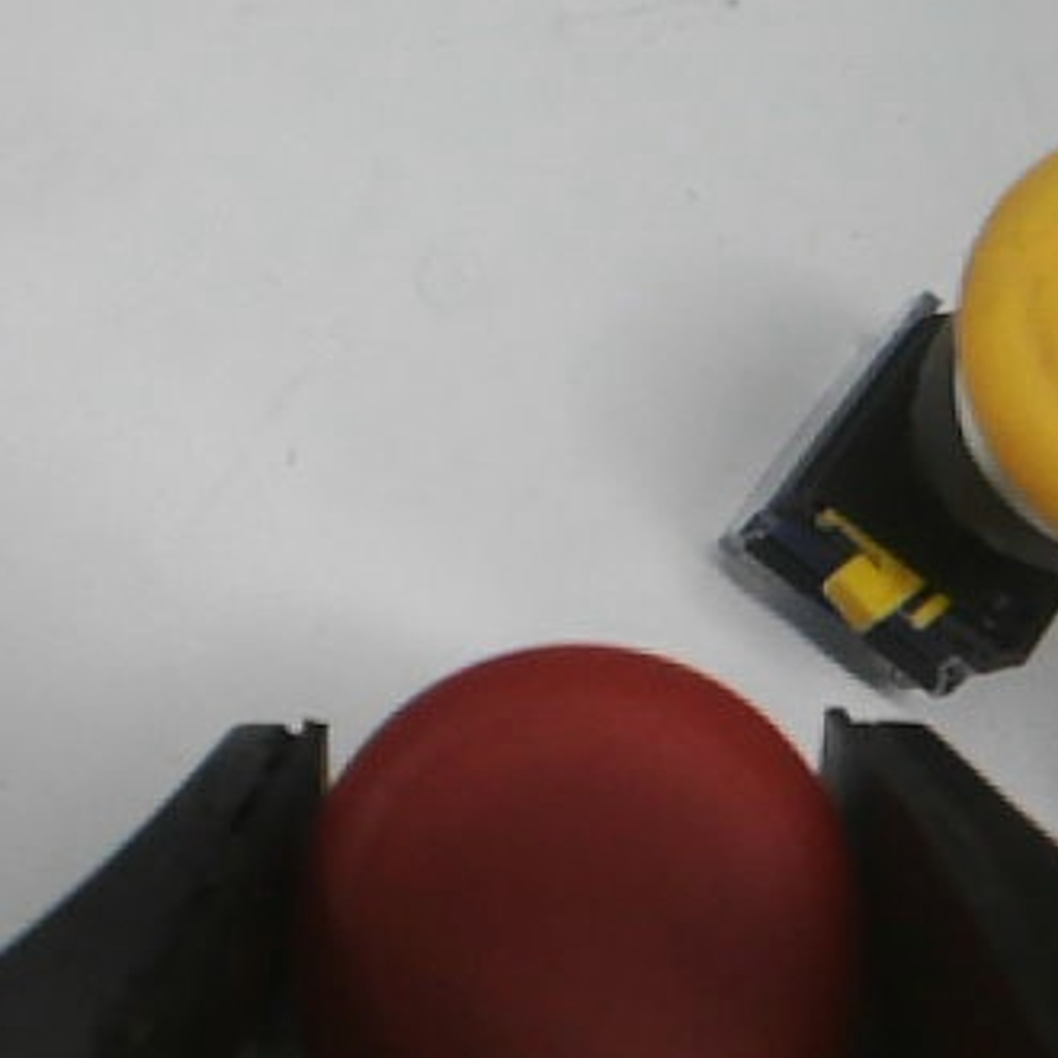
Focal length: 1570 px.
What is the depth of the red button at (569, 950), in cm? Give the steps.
Real size: about 3.7 cm
Edge pixels: (302, 950), (854, 950)
Apparent size = 854 - 302 = 552 px
Distance from the camera = focal length * real size / apparent size = 1570 * 3.7 / 552 = 10.5 cm
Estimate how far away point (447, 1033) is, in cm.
10.0
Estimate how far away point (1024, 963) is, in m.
0.09
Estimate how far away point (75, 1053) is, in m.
0.07
